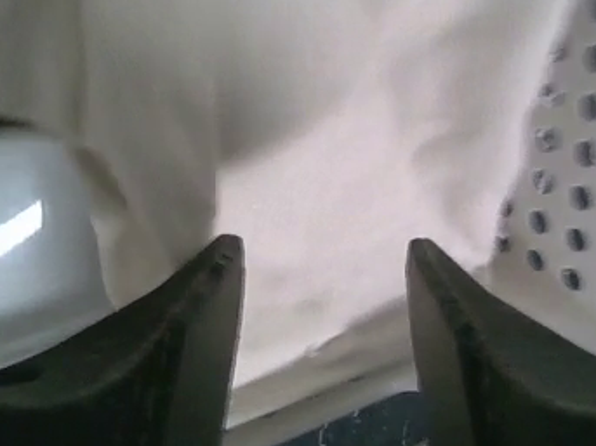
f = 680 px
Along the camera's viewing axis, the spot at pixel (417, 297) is 12.0cm out.
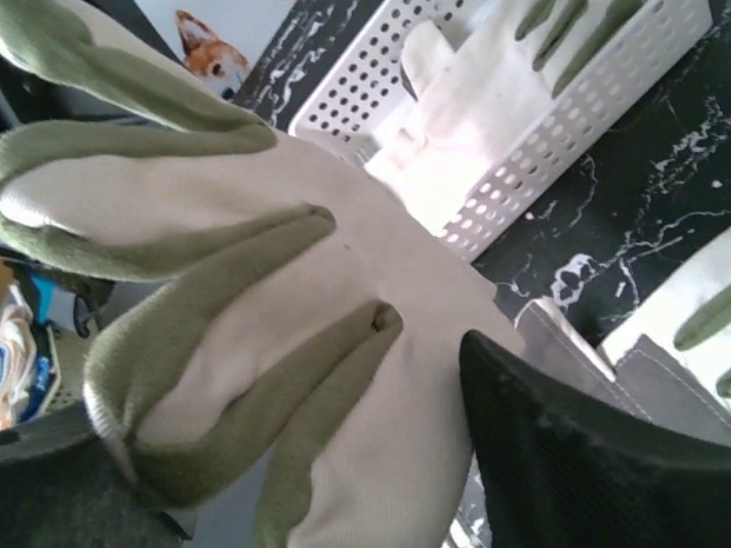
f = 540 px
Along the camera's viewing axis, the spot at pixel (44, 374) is 74.5cm out.
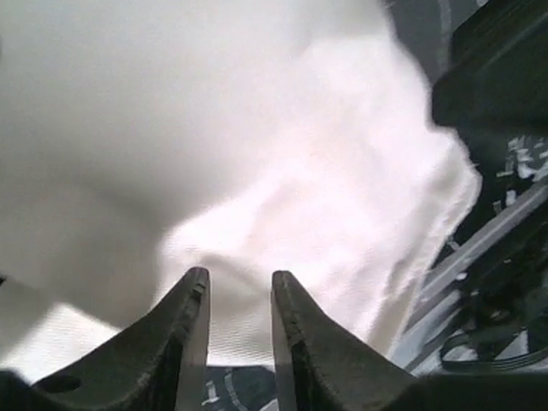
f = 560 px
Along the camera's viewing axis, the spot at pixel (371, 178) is 22.2cm out.
